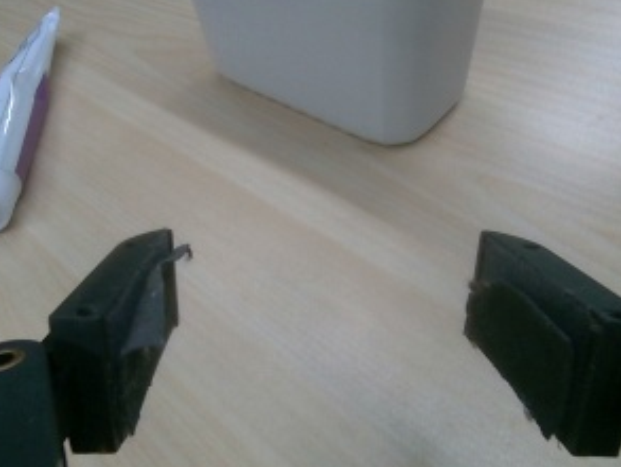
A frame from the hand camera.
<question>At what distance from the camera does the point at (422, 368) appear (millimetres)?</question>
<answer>About 160 mm from the camera.</answer>
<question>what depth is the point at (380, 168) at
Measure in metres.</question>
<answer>The depth is 0.219 m.</answer>
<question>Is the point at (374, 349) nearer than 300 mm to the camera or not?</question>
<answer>Yep</answer>
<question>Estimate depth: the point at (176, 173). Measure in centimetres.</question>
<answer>About 23.1 cm.</answer>
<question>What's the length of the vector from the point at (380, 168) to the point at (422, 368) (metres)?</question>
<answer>Close to 0.096 m.</answer>
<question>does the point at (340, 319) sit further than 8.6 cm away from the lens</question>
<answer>Yep</answer>
